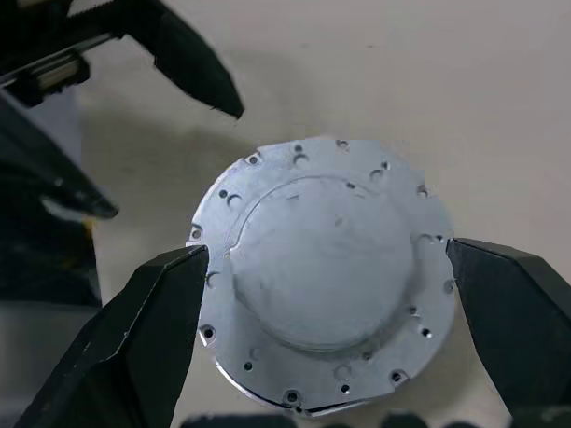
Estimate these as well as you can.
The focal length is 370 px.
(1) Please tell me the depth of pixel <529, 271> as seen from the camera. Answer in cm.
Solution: 7.1 centimetres.
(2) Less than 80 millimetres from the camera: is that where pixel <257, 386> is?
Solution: No.
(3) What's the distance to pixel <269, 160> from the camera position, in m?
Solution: 0.129 metres.
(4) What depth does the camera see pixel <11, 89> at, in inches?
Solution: 5.4 inches.
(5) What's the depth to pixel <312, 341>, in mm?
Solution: 106 millimetres.
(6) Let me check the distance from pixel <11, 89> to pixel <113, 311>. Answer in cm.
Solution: 12.0 centimetres.
